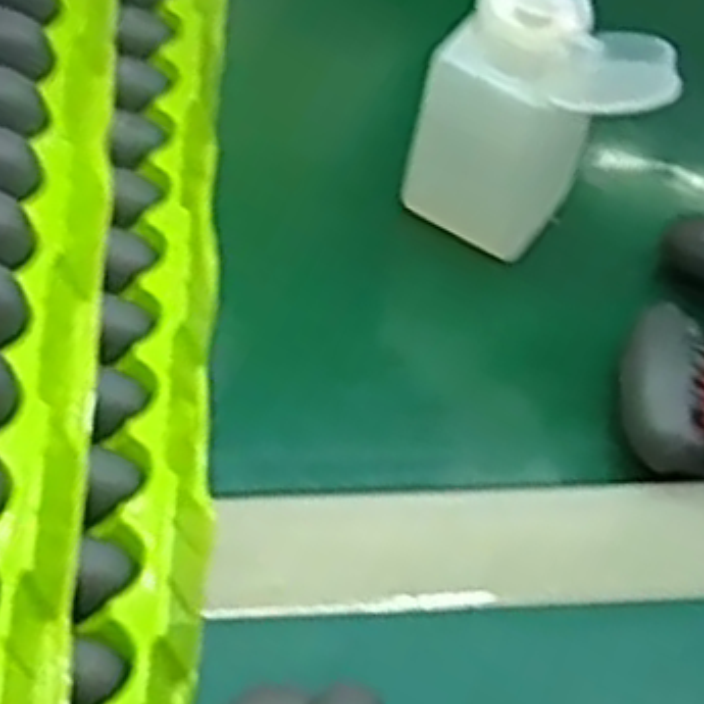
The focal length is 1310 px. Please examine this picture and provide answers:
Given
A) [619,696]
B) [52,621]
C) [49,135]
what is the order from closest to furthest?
1. [52,621]
2. [619,696]
3. [49,135]

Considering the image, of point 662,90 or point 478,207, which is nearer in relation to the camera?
point 662,90

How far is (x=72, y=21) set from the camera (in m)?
0.48

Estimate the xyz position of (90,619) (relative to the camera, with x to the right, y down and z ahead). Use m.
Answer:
(-0.073, 0.074, 0.372)

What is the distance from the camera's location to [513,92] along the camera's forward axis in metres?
0.45

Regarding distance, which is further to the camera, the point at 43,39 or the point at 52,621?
the point at 43,39

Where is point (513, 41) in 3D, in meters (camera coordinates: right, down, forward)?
(0.056, -0.107, 0.446)

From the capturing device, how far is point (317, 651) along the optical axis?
0.40 meters

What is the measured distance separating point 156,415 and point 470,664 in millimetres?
123

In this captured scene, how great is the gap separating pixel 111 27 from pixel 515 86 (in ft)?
0.55

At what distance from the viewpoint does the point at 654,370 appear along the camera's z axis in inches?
17.56

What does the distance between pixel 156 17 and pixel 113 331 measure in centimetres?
16.4

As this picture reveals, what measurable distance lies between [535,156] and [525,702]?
187 mm

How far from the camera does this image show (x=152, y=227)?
463 millimetres

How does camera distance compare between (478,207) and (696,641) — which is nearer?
(696,641)

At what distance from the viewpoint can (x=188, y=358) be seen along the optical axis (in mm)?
442

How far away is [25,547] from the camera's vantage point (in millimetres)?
344

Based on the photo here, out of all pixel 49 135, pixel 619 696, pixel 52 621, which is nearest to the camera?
pixel 52 621

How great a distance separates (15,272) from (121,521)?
0.08 m

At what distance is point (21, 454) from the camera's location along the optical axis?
1.185ft

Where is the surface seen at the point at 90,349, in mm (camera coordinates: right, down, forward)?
(-82, -1, 414)

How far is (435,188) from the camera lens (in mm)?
492

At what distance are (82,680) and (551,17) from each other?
260 mm
